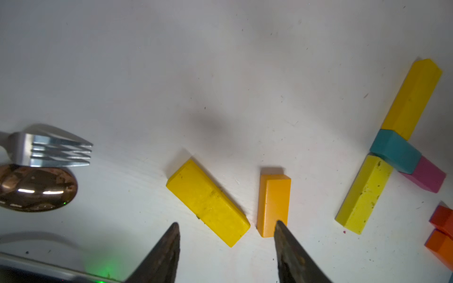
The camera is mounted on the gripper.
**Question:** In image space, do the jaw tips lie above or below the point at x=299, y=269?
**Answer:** above

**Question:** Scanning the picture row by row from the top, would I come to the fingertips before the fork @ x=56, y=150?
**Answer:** no

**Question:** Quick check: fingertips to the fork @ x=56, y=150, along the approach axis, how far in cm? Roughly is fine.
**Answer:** 5

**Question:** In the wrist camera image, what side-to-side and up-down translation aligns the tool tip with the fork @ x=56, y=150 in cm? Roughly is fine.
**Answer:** left by 14 and up by 2

